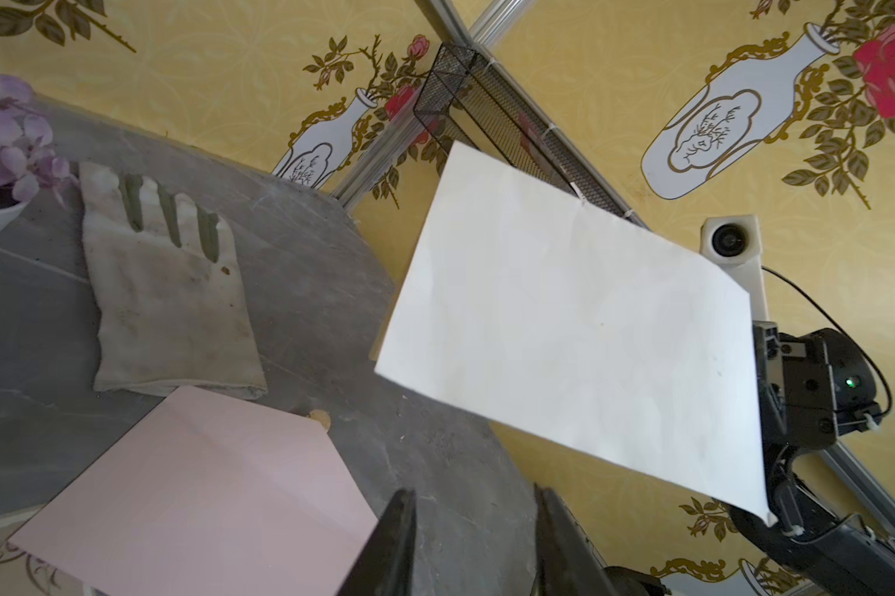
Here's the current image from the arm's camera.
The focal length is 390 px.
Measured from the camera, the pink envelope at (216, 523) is 0.277m away.
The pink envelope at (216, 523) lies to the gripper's left.
